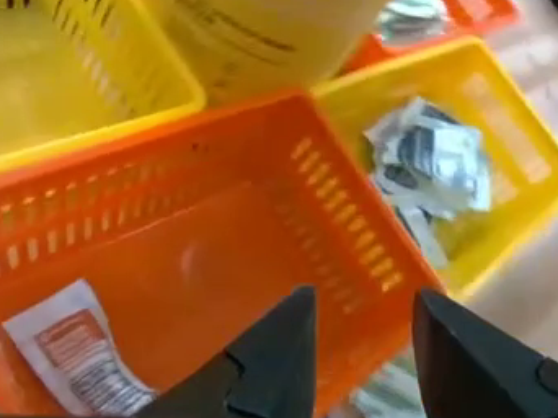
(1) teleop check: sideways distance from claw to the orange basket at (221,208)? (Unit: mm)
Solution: Left by 57mm.
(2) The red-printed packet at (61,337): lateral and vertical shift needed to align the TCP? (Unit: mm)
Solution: Left by 105mm, down by 48mm.
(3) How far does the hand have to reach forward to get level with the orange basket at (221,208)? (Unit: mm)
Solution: 139mm.
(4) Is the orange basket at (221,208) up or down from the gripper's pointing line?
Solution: Down.
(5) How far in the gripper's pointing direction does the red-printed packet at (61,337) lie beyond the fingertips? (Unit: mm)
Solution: 70mm.
